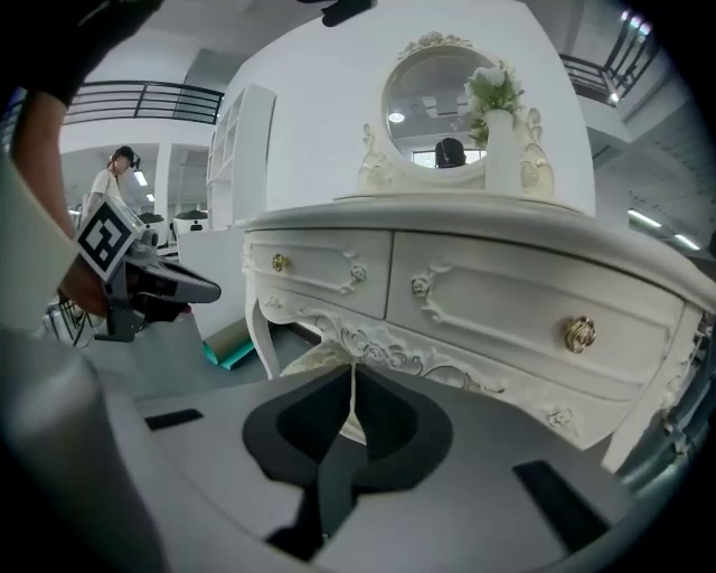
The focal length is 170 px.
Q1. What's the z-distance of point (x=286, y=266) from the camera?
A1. 291 millimetres.

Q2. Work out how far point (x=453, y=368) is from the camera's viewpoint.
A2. 156 millimetres.

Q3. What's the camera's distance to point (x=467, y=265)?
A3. 133 millimetres.

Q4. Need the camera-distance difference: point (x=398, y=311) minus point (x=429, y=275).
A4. 31 millimetres.

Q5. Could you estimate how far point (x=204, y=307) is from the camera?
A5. 875 millimetres.

